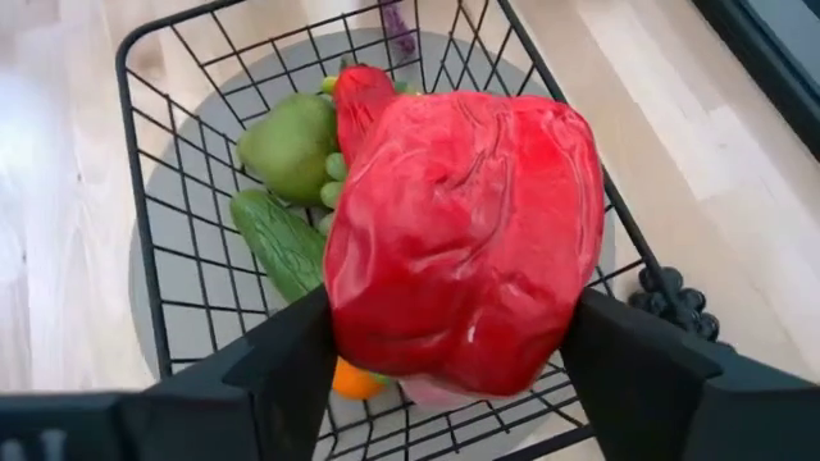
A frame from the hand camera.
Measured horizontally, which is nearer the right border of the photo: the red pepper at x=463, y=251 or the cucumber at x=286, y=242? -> The red pepper
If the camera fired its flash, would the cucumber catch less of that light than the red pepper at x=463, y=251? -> Yes
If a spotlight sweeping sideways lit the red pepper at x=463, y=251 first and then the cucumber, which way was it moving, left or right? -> Left
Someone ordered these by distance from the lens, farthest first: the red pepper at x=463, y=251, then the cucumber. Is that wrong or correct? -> Wrong
